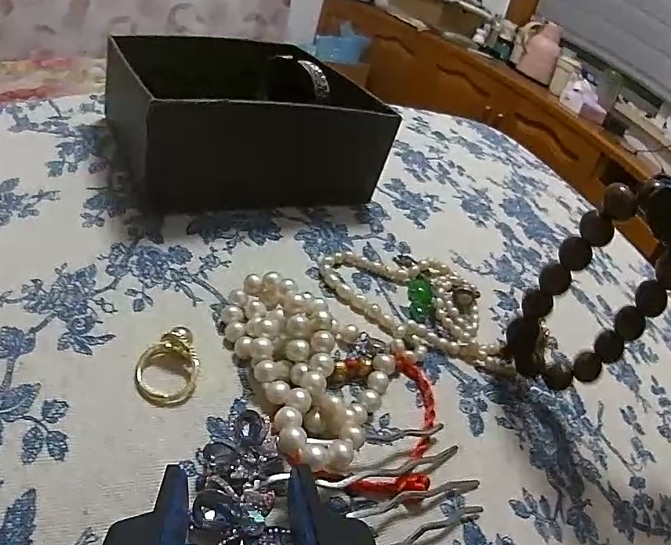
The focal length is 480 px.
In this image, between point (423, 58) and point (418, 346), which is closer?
point (418, 346)

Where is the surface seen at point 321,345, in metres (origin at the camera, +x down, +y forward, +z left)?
(0.024, 0.156, 0.004)

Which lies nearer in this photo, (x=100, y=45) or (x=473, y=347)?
(x=473, y=347)

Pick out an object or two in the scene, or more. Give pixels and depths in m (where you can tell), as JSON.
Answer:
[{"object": "ring", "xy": [165, 366]}, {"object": "thinner necklace", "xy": [412, 296]}, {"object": "box", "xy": [252, 139], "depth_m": 0.207}, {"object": "pearls", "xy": [302, 366], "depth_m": 0.151}, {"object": "beads", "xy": [576, 296]}, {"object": "red cord", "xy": [429, 413]}]

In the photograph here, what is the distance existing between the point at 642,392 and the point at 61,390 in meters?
0.292

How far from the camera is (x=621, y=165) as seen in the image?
3.858 feet

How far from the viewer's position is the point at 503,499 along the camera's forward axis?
0.498 ft

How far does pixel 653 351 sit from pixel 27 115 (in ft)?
1.465

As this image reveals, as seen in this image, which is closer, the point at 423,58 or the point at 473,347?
the point at 473,347

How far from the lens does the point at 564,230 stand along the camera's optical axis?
36.6cm

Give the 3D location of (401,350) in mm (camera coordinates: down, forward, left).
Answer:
(30, 187, -26)

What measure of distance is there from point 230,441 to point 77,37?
82.72 inches

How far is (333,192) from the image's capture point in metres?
0.254

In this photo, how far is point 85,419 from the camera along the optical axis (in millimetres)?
124

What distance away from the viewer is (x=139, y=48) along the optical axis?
0.260 meters

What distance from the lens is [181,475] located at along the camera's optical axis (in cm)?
10.3

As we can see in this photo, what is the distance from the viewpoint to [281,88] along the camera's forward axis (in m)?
0.315

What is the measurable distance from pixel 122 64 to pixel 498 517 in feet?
0.852
